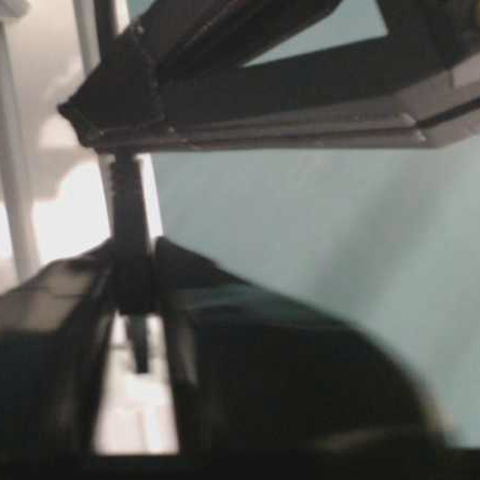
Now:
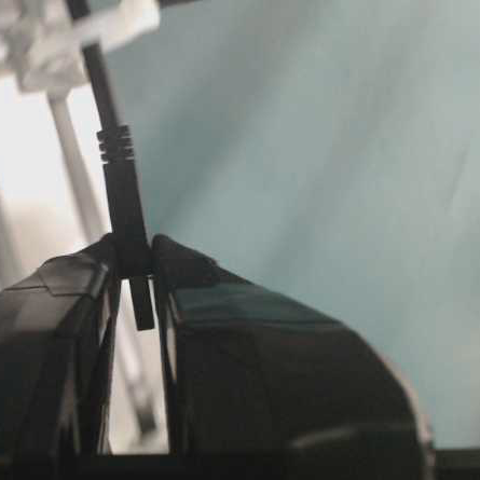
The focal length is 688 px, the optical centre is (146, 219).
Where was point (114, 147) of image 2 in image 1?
moved
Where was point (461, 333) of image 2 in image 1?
out of view
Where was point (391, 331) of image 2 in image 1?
out of view
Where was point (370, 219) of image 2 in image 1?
[456, 441]
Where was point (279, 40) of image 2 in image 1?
[376, 267]
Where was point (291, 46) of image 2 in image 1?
[388, 272]
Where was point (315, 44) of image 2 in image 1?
[414, 265]
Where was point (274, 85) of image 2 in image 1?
[366, 315]
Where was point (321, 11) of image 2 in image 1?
[424, 229]
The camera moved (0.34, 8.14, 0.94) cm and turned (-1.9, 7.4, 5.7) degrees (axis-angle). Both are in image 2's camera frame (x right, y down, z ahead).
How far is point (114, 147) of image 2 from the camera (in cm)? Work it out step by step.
In image 1: it moved, so can't triangulate
Depth by eye ≈ 15.8 cm
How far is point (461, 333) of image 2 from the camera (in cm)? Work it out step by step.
In image 1: out of view, so can't triangulate
Depth by eye ≈ 38.8 cm
